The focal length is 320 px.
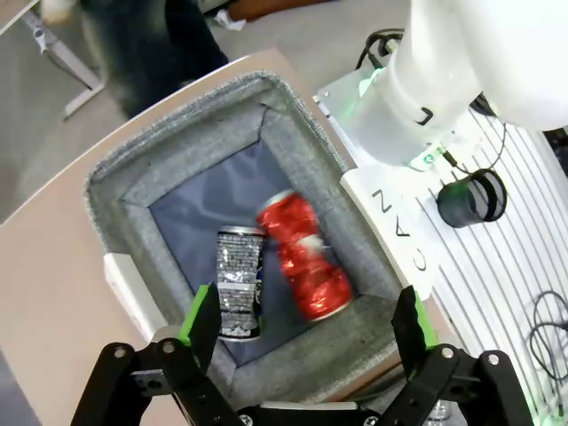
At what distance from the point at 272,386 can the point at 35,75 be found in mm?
1953

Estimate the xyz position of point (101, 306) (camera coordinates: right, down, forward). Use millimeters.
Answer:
(-228, 111, 347)

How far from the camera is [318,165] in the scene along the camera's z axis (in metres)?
0.342

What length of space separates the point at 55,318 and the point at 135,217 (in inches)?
7.69

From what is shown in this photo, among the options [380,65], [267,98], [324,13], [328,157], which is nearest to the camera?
[328,157]

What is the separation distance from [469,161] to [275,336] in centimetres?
45.9

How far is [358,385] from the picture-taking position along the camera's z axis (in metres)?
0.338

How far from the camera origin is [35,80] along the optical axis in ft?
4.202

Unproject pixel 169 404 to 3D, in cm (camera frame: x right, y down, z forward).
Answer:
(-14.0, 22.9, 33.2)

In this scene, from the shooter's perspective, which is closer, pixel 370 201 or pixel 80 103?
pixel 370 201

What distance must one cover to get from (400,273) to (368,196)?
0.246 feet

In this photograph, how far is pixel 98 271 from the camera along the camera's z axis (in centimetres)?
35.3

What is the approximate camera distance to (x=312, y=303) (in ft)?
0.972

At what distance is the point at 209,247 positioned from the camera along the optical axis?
35.3 cm

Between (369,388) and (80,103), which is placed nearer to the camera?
(369,388)

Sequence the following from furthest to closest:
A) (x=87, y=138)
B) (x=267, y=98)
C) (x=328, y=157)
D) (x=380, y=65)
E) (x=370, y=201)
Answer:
(x=87, y=138)
(x=380, y=65)
(x=267, y=98)
(x=328, y=157)
(x=370, y=201)

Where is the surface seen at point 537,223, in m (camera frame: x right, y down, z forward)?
(0.514, 0.011, 0.510)

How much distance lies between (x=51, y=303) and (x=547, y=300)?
0.869 m

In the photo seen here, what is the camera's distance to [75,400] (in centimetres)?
32.8

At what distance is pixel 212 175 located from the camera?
0.360m

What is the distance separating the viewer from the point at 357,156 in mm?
519

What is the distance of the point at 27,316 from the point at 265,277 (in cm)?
35.6
